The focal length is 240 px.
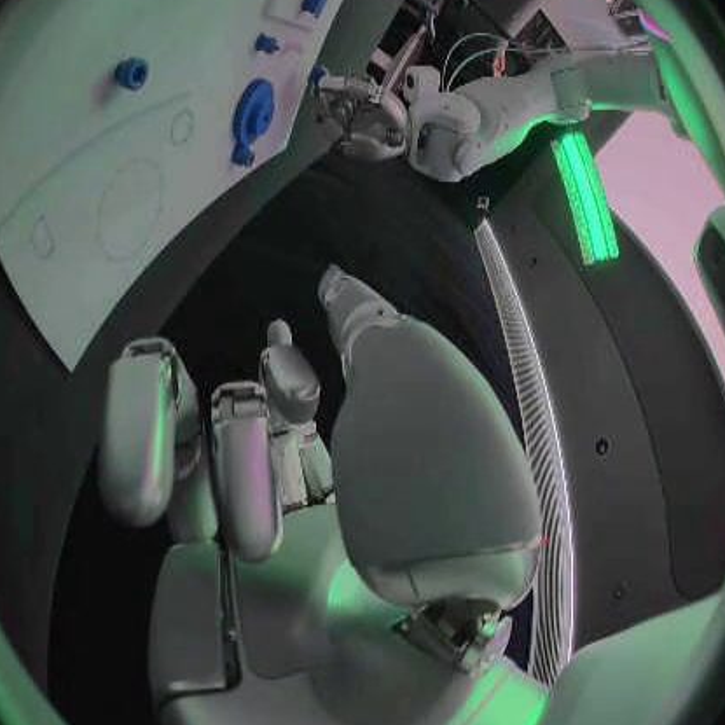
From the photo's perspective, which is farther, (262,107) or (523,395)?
(523,395)

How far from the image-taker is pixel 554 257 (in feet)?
4.92

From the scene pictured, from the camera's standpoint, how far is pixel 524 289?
5.734 feet

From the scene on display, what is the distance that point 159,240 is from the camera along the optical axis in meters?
0.15

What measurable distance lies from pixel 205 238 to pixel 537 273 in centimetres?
223.4

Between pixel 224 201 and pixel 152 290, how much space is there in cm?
13.6

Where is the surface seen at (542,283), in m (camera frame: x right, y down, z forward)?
(1.463, -0.509, 1.577)

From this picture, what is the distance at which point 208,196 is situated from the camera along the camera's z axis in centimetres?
19.8

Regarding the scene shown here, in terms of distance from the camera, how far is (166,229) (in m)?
0.16

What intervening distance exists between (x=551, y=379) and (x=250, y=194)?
181.0 cm

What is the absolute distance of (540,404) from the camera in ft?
4.27

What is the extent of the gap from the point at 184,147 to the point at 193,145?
11 mm

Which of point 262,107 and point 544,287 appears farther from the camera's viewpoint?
point 544,287

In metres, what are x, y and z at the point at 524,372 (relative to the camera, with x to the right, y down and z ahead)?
(1.138, 0.055, 1.445)

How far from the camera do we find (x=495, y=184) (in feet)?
7.40

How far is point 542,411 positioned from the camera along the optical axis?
1277mm

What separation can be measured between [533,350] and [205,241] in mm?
1905

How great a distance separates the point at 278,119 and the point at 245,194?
0.341 feet

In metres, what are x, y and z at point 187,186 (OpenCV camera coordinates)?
(-0.156, -0.130, 0.156)

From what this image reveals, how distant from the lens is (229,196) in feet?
0.84
